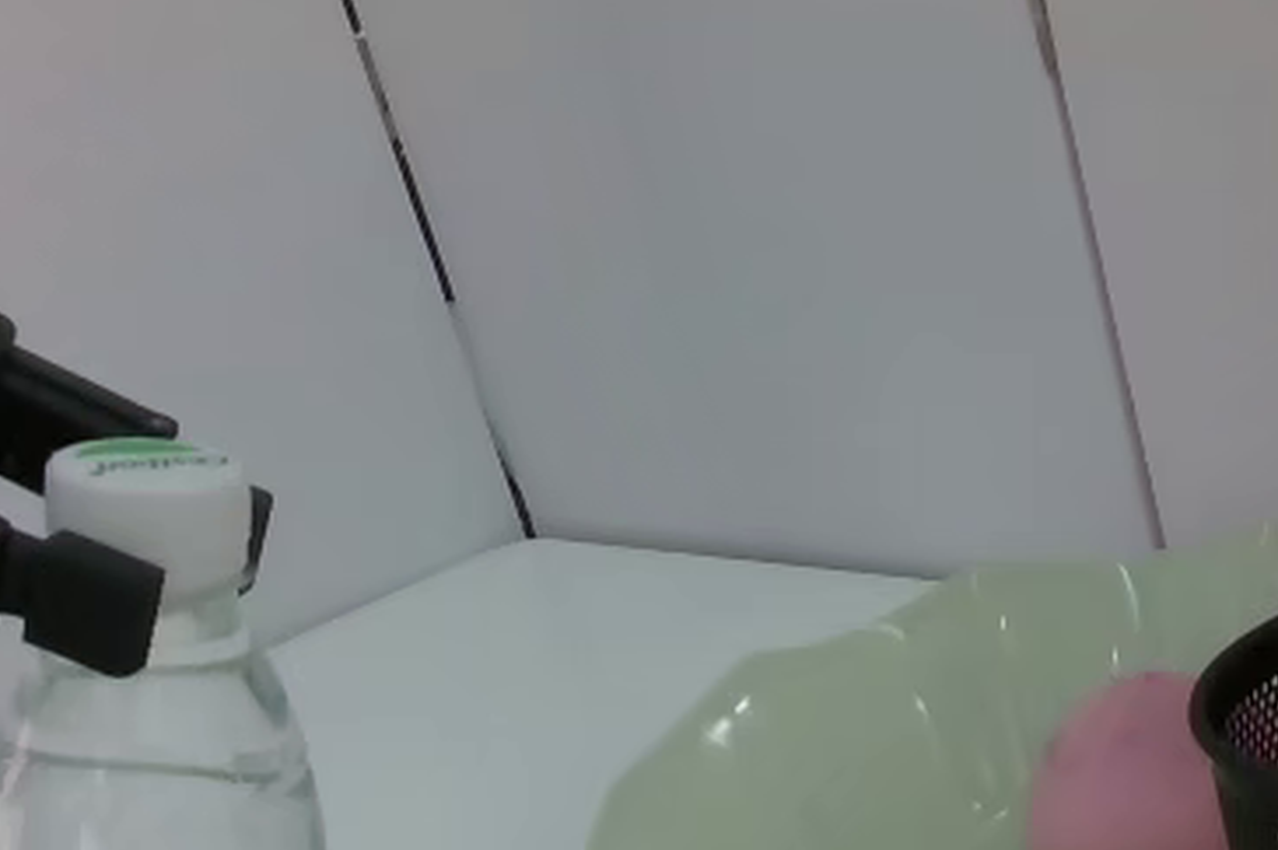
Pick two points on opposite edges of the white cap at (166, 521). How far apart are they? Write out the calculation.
Real size ≈ 3.2 cm
Opposite edges: (47, 488), (256, 546)
Size in pixels = √((256 - 47)² + (546 - 488)²) = 217 px
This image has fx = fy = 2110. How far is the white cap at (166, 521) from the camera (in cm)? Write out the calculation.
Distance = focal length · real size / size in pixels = 2110 · 3.2 / 217 = 31.1 cm
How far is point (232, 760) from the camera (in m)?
0.34
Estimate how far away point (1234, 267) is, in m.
0.58
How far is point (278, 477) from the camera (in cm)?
90.7
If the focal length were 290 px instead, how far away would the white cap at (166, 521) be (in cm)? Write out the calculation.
Distance = focal length · real size / size in pixels = 290 · 3.2 / 217 = 4.3 cm
